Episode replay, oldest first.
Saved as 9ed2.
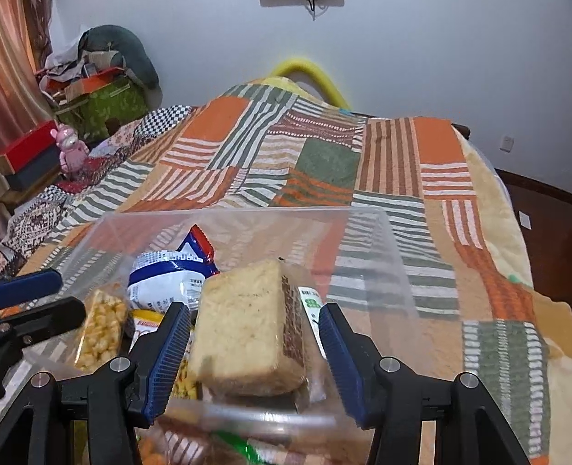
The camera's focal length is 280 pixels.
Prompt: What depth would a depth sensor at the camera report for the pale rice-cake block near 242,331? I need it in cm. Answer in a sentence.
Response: The pale rice-cake block near 242,331 lies at roughly 14.6 centimetres from the camera.

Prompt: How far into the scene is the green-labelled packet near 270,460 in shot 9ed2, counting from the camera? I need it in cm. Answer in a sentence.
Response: The depth at the green-labelled packet near 270,460 in shot 9ed2 is 13.5 centimetres.

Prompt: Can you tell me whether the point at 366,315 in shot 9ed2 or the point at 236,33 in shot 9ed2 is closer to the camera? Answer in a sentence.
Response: Of the two, the point at 366,315 in shot 9ed2 and the point at 236,33 in shot 9ed2, the one nearest the camera is the point at 366,315 in shot 9ed2.

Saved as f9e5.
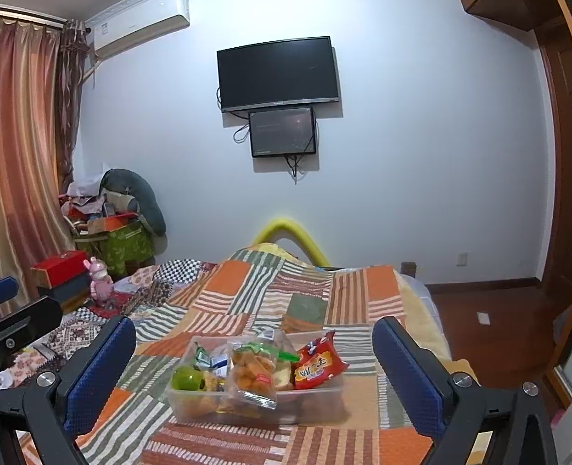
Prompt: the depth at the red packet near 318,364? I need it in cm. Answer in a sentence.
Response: Measured from the camera, the red packet near 318,364 is 37.9 centimetres away.

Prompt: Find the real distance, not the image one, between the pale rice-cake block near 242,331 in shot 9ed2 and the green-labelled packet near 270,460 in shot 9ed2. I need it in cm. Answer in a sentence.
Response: The distance of the pale rice-cake block near 242,331 in shot 9ed2 from the green-labelled packet near 270,460 in shot 9ed2 is about 9.1 centimetres.

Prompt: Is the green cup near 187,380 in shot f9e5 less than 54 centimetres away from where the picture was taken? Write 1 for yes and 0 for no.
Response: 1

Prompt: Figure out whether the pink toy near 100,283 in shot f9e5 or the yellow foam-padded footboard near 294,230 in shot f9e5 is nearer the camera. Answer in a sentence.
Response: Of the yellow foam-padded footboard near 294,230 in shot f9e5 and the pink toy near 100,283 in shot f9e5, the one in front from the camera's view is the pink toy.

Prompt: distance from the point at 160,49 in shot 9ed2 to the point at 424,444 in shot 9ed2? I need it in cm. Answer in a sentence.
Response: The actual distance between the point at 160,49 in shot 9ed2 and the point at 424,444 in shot 9ed2 is close to 189.7 centimetres.

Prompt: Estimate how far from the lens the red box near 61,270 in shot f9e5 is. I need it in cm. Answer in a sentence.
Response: From where the picture was taken, the red box near 61,270 in shot f9e5 is about 96.1 centimetres away.

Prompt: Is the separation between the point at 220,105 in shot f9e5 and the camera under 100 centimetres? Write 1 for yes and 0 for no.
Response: 0

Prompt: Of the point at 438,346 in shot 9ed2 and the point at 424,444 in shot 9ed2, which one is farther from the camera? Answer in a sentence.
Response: Seen from the camera, of the point at 424,444 in shot 9ed2 and the point at 438,346 in shot 9ed2 the further one is the point at 438,346 in shot 9ed2.

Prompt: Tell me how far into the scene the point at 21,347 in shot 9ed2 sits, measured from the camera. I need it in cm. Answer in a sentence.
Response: The image puts the point at 21,347 in shot 9ed2 at a depth of 7.8 centimetres.

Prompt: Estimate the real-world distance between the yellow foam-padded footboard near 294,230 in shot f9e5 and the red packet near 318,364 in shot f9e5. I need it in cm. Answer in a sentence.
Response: Measured in 3D, the distance from the yellow foam-padded footboard near 294,230 in shot f9e5 to the red packet near 318,364 in shot f9e5 is 145.3 centimetres.

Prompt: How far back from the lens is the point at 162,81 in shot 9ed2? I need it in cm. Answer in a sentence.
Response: The z-distance from the camera to the point at 162,81 in shot 9ed2 is 147.1 centimetres.

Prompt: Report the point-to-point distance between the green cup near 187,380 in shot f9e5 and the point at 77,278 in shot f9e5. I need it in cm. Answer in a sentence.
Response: The distance separating the green cup near 187,380 in shot f9e5 and the point at 77,278 in shot f9e5 is roughly 108.2 centimetres.

